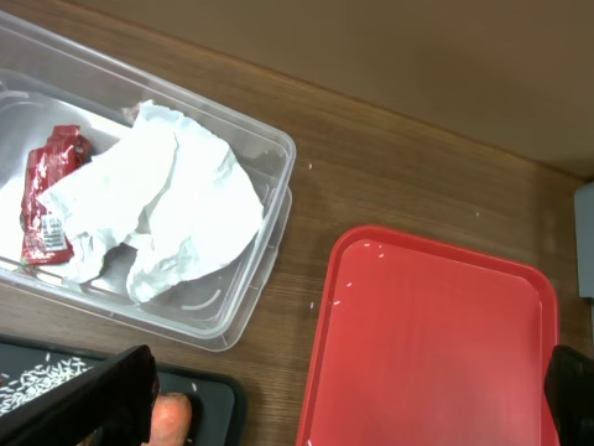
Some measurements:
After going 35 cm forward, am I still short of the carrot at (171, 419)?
No.
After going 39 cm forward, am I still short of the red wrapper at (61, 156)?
No.
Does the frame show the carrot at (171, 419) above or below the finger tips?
Below.
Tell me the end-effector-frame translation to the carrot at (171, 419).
0.150 m to the left, 0.216 m down, 0.152 m forward.
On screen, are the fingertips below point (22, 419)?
No.
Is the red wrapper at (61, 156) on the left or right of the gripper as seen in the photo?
Left.
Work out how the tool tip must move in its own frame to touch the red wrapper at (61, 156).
0.267 m to the left, 0.032 m down, 0.281 m forward.
